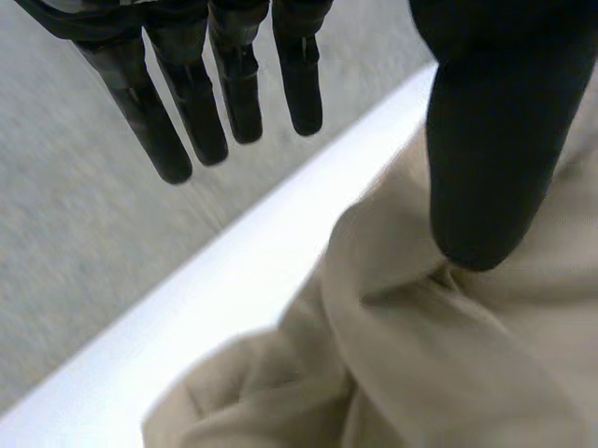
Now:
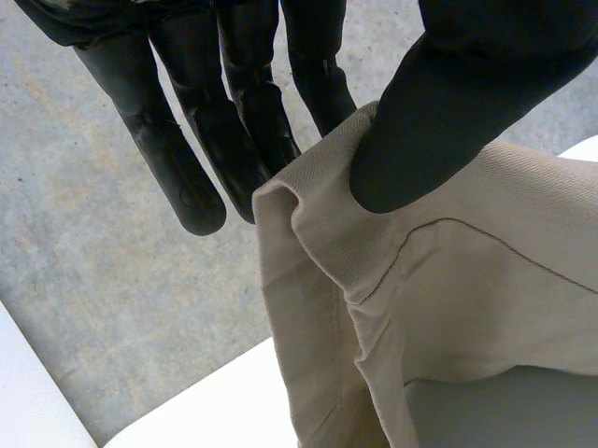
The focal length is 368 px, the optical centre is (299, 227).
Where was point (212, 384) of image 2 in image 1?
[54, 386]
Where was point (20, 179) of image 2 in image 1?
out of view
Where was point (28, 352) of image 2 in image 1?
out of view
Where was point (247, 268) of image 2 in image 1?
[77, 241]
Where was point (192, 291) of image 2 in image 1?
[3, 282]
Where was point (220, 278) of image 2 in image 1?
[42, 259]
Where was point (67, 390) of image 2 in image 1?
out of view
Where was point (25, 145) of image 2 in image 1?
out of view
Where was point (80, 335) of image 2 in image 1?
out of view
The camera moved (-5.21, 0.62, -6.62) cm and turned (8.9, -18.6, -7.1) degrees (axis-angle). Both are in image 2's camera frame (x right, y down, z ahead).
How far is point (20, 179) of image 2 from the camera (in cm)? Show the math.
In image 1: out of view, so can't triangulate
Depth by eye ≈ 62.3 cm
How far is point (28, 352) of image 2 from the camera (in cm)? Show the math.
In image 1: out of view, so can't triangulate
Depth by eye ≈ 61.3 cm
